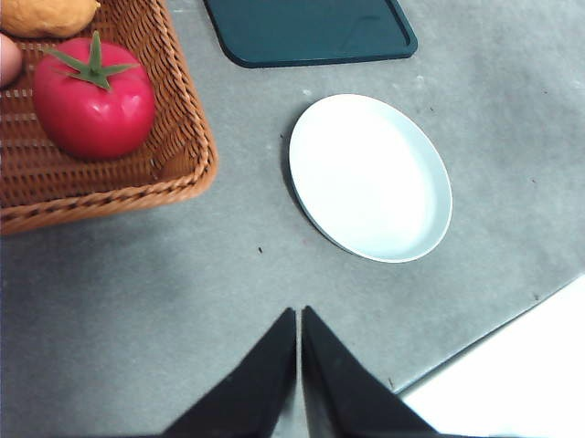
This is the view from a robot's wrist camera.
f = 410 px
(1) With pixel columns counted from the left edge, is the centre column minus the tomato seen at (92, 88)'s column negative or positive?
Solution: Positive
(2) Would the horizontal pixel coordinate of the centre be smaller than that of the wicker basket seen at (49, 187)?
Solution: No
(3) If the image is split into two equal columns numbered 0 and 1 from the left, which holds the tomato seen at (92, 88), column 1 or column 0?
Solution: Column 0
